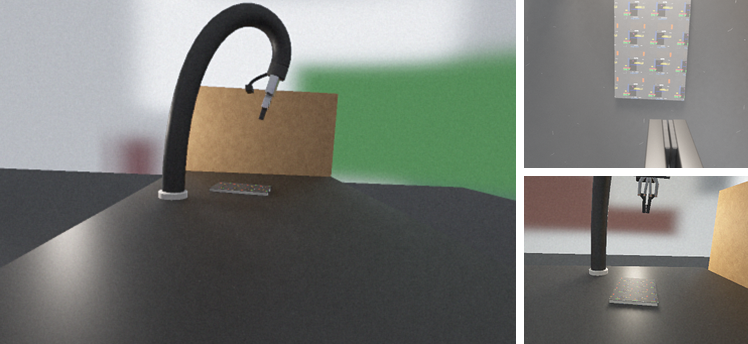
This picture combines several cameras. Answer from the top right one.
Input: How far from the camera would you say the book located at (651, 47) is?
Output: Approximately 34.2 cm.
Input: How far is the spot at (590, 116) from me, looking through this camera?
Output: Approximately 39.7 cm.
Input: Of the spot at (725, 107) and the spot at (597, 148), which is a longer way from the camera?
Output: The spot at (597, 148).
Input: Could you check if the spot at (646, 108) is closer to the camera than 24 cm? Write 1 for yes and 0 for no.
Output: 0
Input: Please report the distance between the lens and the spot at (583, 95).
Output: Approximately 39.1 cm.
